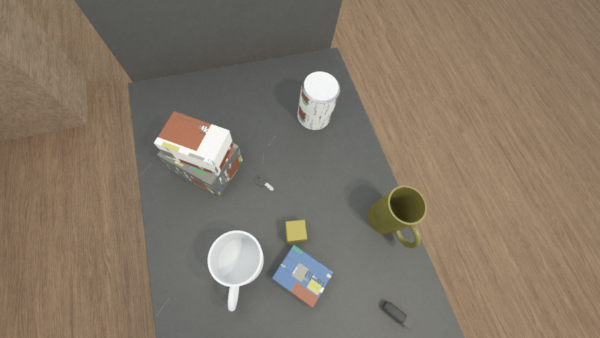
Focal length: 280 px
Tell me the distance between the camera and pixel (401, 227). [cm] -> The camera is 47.9 centimeters from pixel (401, 227).
How far is it from the box located at (195, 143) over to the mug located at (235, 262)? [cm] -> It's about 22.4 centimeters.
Say the depth of the mug located at (235, 262). [cm] -> Roughly 50.5 centimeters.
From pixel (121, 210), how far is pixel (297, 206)? [cm] -> About 124.5 centimeters.
Is it pixel (297, 206) or the box located at (195, 143) that's closer to the camera? -> The box located at (195, 143) is nearer the lens.
